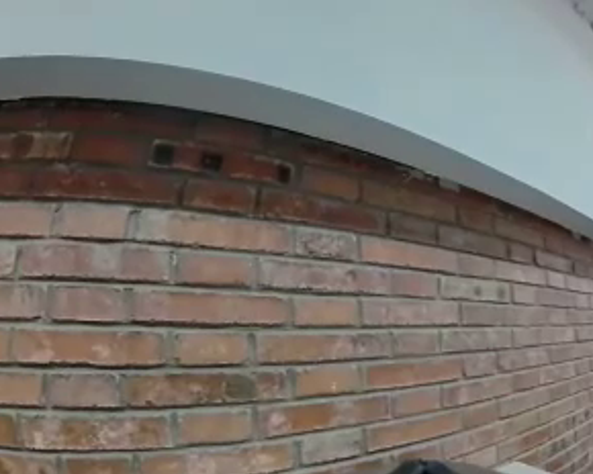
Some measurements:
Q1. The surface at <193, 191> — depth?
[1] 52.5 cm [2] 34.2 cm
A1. 1

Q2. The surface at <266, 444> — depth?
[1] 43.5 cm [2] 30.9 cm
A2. 1

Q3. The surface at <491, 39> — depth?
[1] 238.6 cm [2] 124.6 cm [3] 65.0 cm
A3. 3

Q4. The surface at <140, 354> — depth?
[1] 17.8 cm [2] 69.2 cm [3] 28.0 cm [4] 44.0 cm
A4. 4

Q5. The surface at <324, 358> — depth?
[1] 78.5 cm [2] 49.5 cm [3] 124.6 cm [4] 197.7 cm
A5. 2

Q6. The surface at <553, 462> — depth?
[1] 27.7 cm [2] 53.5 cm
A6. 2

